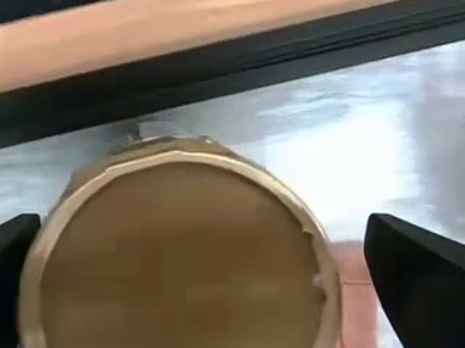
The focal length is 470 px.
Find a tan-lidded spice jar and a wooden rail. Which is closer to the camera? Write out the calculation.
Tan-lidded spice jar: pixel (177, 273), depth: about 8.4 cm
Wooden rail: pixel (136, 25), depth: about 17.7 cm
Compare the depths: 8.4 < 17.7
Closer: tan-lidded spice jar
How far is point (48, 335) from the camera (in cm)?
8.3
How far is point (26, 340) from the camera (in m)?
0.080
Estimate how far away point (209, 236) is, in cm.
8.3
